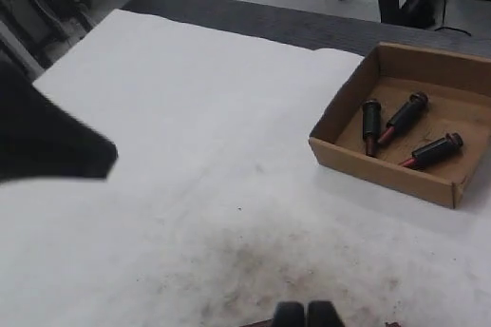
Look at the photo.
To fit around the brown cardboard box at (471, 90), the fingers should spread sixteen centimetres.
The distance between the lens and the brown cardboard box at (471, 90) is fifty centimetres.
